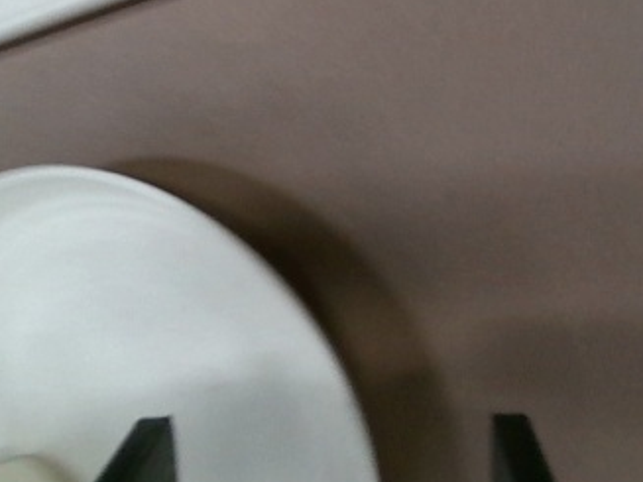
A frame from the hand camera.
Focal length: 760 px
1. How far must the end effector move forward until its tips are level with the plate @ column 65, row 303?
8.4 cm
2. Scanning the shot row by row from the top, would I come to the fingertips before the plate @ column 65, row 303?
no
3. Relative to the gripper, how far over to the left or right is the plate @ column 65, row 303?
9.1 cm left
